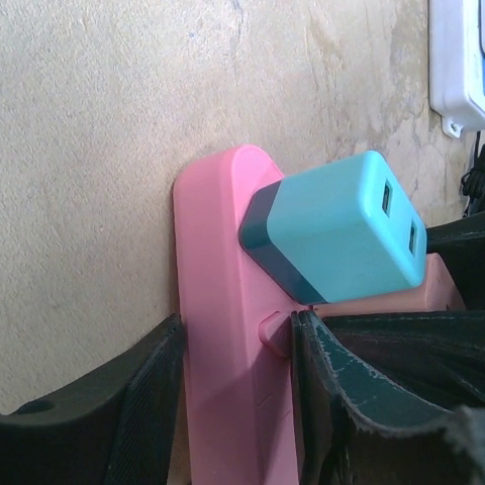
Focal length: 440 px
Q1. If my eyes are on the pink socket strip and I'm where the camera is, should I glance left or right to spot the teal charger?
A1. right

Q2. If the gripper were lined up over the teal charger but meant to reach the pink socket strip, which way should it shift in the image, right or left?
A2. left

